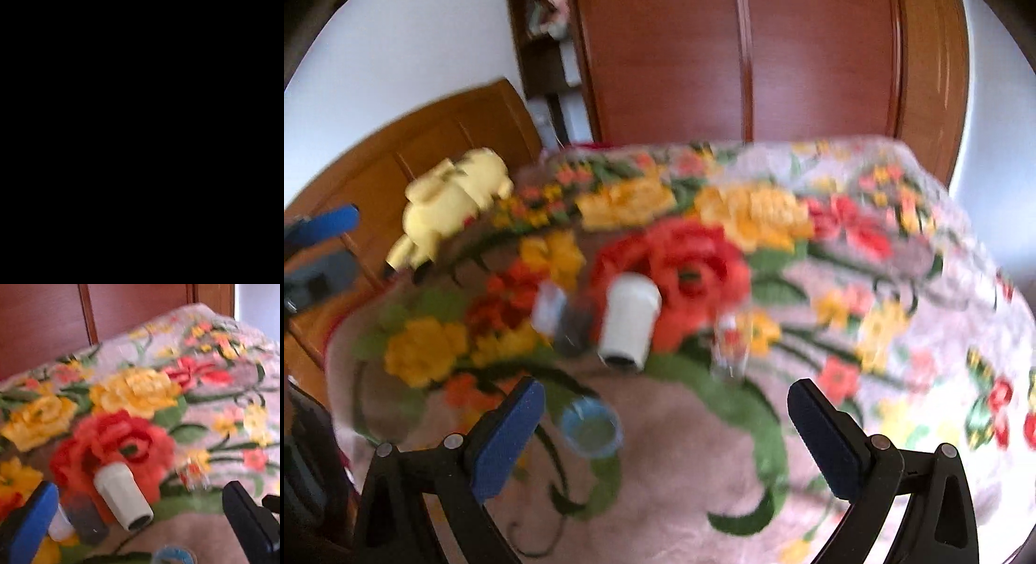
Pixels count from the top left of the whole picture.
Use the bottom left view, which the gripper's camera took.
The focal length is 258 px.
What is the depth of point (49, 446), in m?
0.681
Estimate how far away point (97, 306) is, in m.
1.176
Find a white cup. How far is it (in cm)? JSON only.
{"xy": [124, 496], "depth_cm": 48.1}
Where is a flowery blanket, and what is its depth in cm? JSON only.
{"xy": [221, 400], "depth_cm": 81.6}
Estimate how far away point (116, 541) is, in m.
0.469
